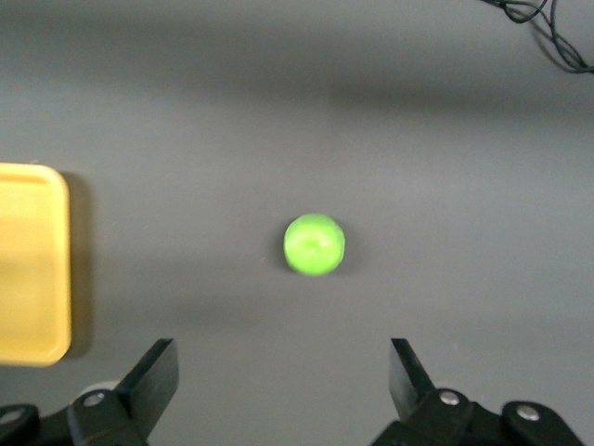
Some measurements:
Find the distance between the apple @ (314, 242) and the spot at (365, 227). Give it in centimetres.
9.7cm
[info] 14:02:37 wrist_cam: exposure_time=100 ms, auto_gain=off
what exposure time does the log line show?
100 ms
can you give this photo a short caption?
round object between gripper and tray
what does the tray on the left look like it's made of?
it looks like it's made of smooth plastic.
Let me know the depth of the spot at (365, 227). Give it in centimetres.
47.5cm
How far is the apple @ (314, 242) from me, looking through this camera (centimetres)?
41.0cm
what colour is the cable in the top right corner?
the cable is black.
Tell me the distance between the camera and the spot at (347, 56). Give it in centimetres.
44.8cm
